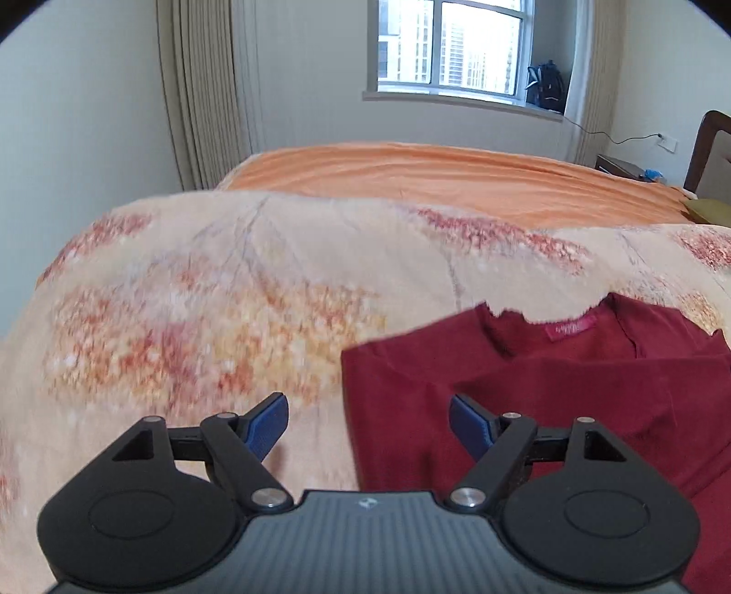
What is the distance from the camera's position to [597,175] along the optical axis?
1030 mm

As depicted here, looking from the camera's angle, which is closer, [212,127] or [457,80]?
[212,127]

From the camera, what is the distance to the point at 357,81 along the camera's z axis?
178.5 cm

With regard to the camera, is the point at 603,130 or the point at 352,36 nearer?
the point at 352,36

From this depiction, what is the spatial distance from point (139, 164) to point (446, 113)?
191.0 cm

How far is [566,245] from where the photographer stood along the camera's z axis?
13.55 inches

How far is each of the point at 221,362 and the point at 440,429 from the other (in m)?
0.15

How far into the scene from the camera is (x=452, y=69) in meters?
2.25

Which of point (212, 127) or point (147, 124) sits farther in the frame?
point (212, 127)

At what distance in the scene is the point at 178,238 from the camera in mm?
288

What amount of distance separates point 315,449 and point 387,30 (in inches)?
111.59

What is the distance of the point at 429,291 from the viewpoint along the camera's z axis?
291 mm

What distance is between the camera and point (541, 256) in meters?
0.32

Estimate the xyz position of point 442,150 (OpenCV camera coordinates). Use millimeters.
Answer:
(241, -547, 1015)

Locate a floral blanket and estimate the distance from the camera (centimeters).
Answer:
(229,283), 26.6 centimeters

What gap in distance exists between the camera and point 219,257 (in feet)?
0.93

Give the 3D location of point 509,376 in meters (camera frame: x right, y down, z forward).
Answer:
(0.098, 0.041, 0.224)

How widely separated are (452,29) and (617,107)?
144.8 centimetres
